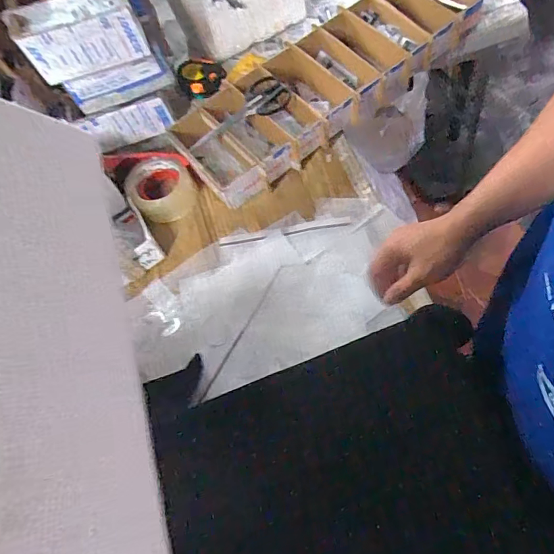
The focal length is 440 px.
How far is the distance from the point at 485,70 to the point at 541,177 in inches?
32.02

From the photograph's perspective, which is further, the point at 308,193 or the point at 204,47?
the point at 204,47

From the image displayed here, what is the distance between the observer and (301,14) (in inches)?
36.62

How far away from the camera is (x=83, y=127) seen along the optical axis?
79.4 cm

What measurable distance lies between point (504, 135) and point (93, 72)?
1.463 metres

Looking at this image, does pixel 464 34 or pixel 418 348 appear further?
pixel 464 34

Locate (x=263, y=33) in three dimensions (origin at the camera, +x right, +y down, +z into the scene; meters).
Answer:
(-0.025, -0.527, 0.942)

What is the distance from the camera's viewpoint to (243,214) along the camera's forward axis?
2.489 ft

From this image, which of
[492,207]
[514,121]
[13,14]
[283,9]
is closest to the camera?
[492,207]

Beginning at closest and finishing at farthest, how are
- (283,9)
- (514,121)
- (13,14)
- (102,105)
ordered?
(13,14) → (102,105) → (283,9) → (514,121)

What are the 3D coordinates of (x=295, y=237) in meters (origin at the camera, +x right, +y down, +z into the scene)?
(0.033, -0.065, 0.715)

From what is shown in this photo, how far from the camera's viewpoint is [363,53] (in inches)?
31.06

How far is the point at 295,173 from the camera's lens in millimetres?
774

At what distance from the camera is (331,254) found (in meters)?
0.692

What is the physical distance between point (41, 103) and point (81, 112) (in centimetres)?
5.6

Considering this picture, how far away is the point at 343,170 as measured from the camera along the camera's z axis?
0.767 meters

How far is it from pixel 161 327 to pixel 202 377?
0.346 feet

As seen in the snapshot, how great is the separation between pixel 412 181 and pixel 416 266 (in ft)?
3.970

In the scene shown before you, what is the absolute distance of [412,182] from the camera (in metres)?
1.561

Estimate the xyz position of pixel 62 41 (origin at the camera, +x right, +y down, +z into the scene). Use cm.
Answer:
(-28.9, -33.0, 66.1)

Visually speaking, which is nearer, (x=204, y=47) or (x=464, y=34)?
(x=464, y=34)

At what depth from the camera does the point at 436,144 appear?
158.4cm

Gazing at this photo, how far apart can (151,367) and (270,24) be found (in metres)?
0.729
